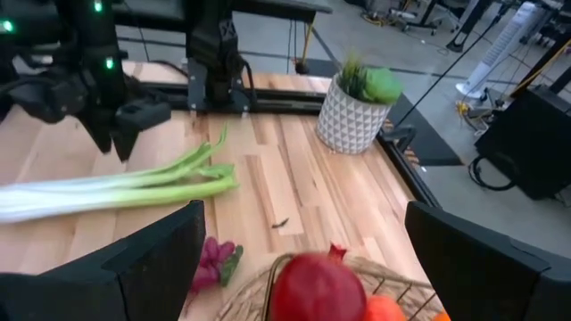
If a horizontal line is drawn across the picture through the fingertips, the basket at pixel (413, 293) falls below it.
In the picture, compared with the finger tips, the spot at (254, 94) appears higher.
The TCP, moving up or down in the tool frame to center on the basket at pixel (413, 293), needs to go 180mm down.
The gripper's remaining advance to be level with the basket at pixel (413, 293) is 139mm.
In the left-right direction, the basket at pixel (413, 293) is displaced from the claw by 126mm right.
